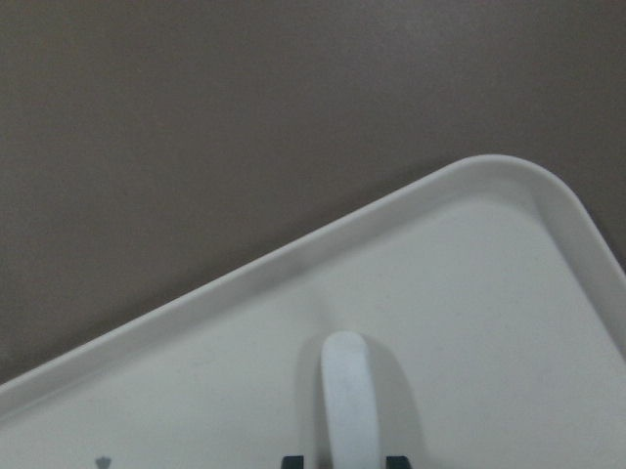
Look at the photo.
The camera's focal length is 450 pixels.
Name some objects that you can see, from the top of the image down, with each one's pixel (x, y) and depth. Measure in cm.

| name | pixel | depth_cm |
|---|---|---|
| white tray | [489, 304] | 16.9 |
| white plastic handle | [351, 412] | 15.3 |

